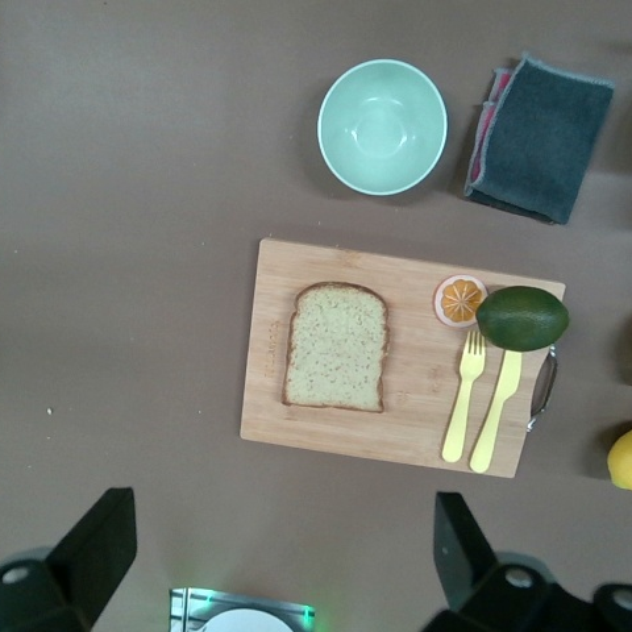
Question: Is the orange slice located right or left of the gripper in the camera view?
Answer: right

Question: Relative to the wooden cutting board at pixel (406, 433), is the orange slice up or down in the image?
Answer: up

Question: The gripper won't move. Which way, right or left in this image, does the wooden cutting board at pixel (406, 433) have to travel to get in line with it?
Answer: left

Question: moving the gripper 20 cm forward: do the fingertips end up past the orange slice? Write 1 for yes and 0 for no.
Answer: 0

